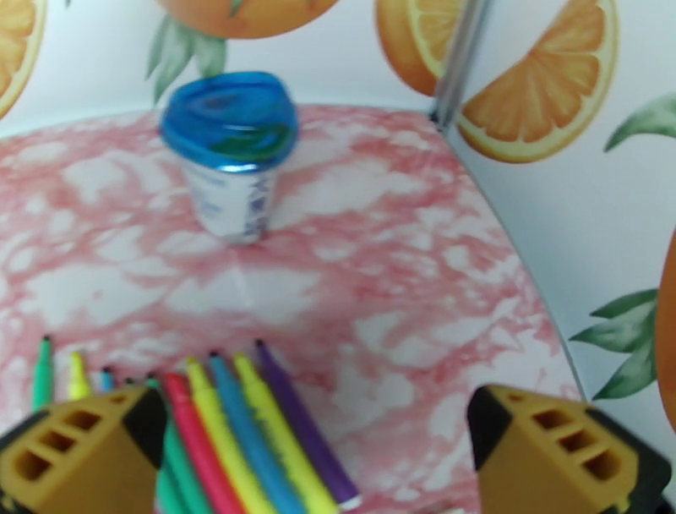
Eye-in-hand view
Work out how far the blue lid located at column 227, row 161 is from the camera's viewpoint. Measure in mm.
191mm
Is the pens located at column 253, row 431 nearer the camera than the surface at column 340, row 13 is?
Yes
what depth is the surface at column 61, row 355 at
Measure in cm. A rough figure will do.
19cm
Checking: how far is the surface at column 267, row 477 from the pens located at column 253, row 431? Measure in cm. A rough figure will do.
3cm
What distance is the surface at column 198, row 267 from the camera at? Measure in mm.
255mm
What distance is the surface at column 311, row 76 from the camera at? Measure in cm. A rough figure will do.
44cm
